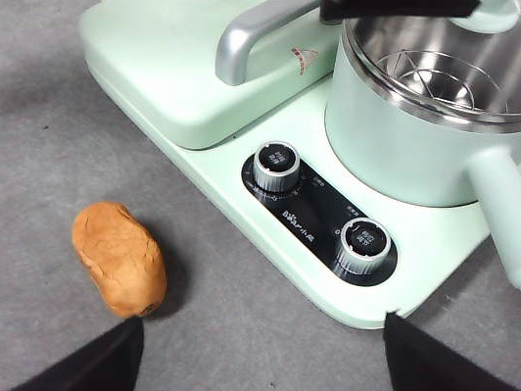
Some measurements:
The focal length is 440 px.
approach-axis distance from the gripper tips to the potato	17.3 centimetres.
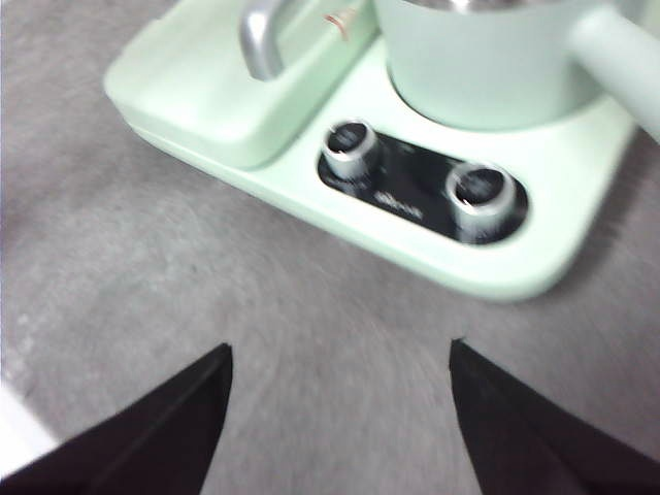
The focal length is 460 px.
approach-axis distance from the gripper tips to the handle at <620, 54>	12.1 centimetres.
